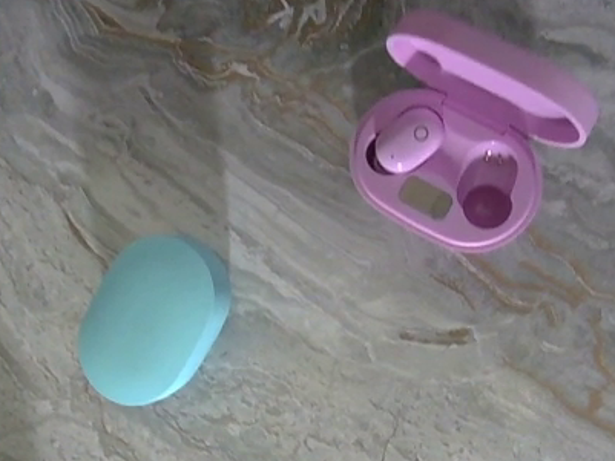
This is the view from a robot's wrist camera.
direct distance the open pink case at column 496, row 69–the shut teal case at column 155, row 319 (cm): 12.3
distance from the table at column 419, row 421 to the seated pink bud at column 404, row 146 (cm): 9.1
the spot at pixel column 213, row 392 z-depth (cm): 21.2
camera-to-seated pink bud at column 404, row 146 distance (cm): 17.8
